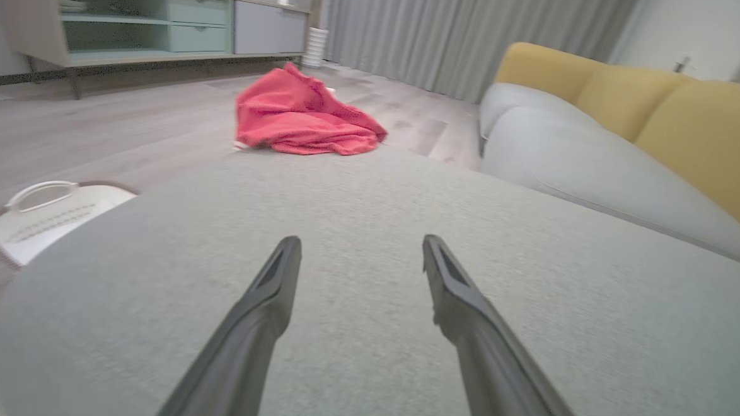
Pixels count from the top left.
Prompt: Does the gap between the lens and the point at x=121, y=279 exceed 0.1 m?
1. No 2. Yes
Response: 2

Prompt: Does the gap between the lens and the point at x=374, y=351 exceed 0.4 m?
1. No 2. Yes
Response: 1

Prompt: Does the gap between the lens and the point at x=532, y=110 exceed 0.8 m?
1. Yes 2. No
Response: 1

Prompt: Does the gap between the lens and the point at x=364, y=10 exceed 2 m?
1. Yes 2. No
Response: 1

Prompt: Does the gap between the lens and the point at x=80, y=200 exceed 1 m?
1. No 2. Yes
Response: 1

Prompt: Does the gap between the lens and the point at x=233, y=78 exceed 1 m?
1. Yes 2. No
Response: 1

